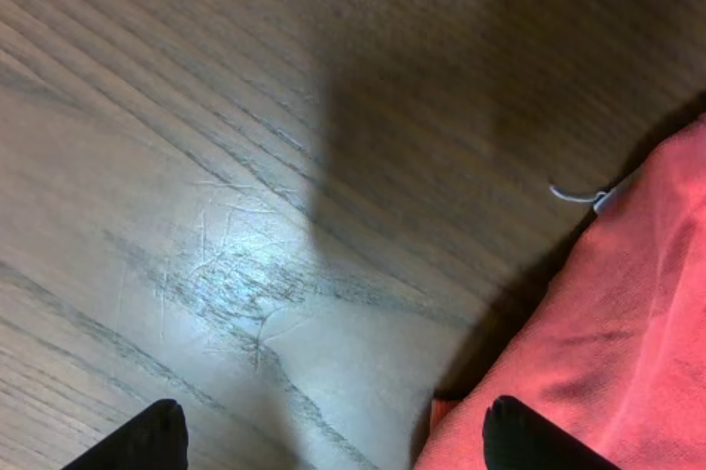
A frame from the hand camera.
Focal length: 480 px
Along the approach vector, what's the offset from the TCP to the red cloth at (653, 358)? A rough figure will do. -> 60 millimeters
how much to nudge the hand left or right for the red cloth
A rough figure will do. -> Right: 109 millimeters
